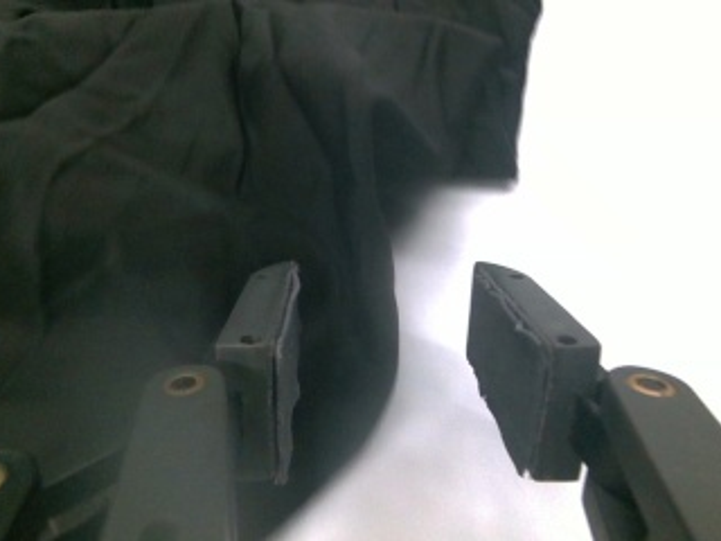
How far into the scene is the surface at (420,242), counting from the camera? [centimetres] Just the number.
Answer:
15.0
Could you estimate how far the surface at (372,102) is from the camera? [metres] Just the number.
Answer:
0.127
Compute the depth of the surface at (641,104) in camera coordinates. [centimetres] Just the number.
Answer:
18.1
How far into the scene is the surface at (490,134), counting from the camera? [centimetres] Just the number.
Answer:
16.3
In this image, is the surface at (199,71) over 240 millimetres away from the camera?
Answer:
no
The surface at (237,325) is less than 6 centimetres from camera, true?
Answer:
no
